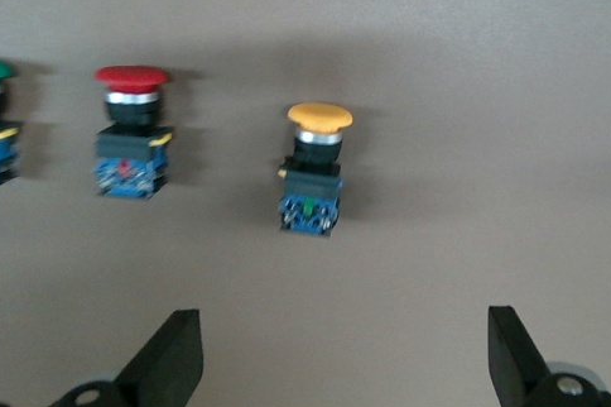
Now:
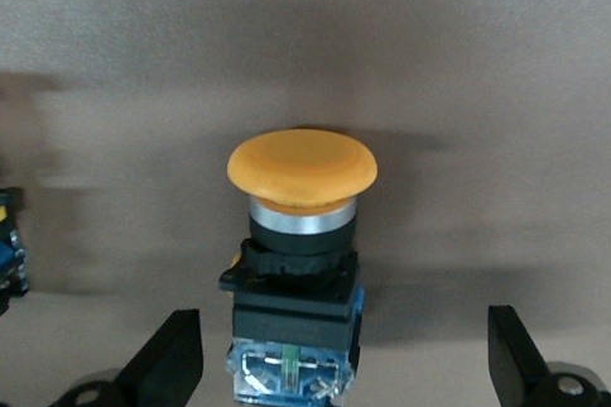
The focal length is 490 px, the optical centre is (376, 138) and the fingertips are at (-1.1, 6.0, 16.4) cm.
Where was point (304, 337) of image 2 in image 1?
[315, 194]
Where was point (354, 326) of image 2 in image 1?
[338, 192]
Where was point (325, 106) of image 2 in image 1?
[329, 93]
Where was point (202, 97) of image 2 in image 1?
[271, 86]
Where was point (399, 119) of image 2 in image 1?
[363, 101]
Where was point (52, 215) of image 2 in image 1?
[187, 141]
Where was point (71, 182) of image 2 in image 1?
[200, 125]
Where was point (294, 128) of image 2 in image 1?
[315, 102]
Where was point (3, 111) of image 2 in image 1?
[171, 88]
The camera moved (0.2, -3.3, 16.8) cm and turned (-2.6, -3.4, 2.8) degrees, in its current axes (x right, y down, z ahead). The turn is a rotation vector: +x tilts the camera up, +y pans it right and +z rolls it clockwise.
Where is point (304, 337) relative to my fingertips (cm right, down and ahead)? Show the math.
In image 1: (315, 194)
Lens distortion: small
With the camera's turn undone = (315, 194) rotated by (2.6, 3.4, -2.8) degrees = (347, 174)
Parallax in y = 174 - 337 = -163 px
Pixels from centre = 174 - 138 = 36 px
Depth = (focal length · move down - pixels from centre · move ahead) / parallax = (490 · (-3.3) - 36 · 16.8) / (-163) = (-1617 - 604.8) / (-163) = -2221.8 / (-163) = 13.6 cm
Right of the camera = (x - centre x) · depth / focal length = (304 - 376) · 13.6 / 490 = -2.0 cm
Down from the camera = (y - centre y) · depth / focal length = (337 - 138) · 13.6 / 490 = 5.5 cm
Offset = (right, down, depth) - fingertips = (-2.0, 5.5, 13.6) - (-1.1, 6.0, 16.4) = (-0.9, -0.5, -2.8) cm
If I closed now, would that point be between the fingertips? maybe
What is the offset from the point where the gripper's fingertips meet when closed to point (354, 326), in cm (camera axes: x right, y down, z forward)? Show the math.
In image 1: (338, 192)
Lens distortion: small
With the camera's turn undone = (338, 192) rotated by (2.6, 3.4, -2.8) degrees = (369, 171)
Parallax in y = 171 - 326 = -155 px
Pixels from centre = 171 - 138 = 33 px
Depth = (focal length · move down - pixels from centre · move ahead) / parallax = (490 · (-3.3) - 33 · 16.8) / (-155) = (-1617 - 554.4) / (-155) = -2171.4 / (-155) = 14.0 cm
Right of the camera = (x - centre x) · depth / focal length = (354 - 376) · 14.0 / 490 = -0.6 cm
Down from the camera = (y - centre y) · depth / focal length = (326 - 138) · 14.0 / 490 = 5.4 cm
Offset = (right, down, depth) - fingertips = (-0.6, 5.4, 14.0) - (-1.1, 6.0, 16.4) = (0.5, -0.6, -2.4) cm
If I closed now, would that point be between the fingertips? yes
